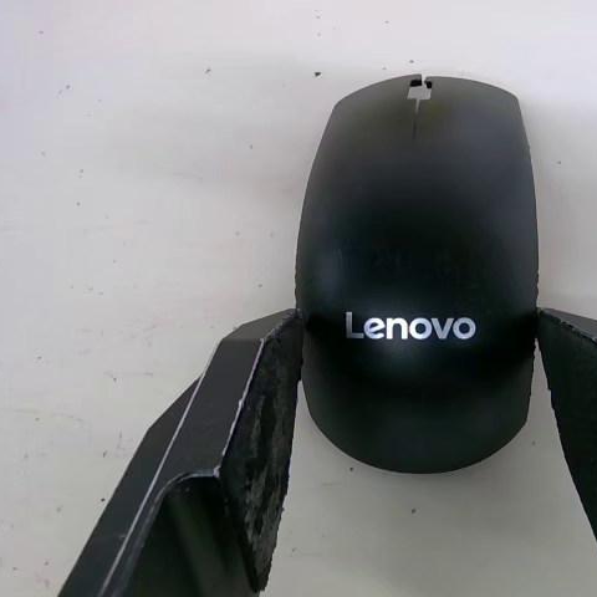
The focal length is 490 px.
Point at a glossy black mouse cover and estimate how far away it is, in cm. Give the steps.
Pixel: (417, 243)
Opposite edges: (296, 270), (536, 278)
Span in the image = sqrt((536 - 296)**2 + (278 - 270)**2) = 240 px
Actual span ~ 5.0 cm
Distance = focal length * actual span / span in the image = 490 * 5.0 / 240 = 10.2 cm
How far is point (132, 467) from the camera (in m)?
0.057
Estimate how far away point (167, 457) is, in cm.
5.7
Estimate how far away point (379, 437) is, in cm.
9.3
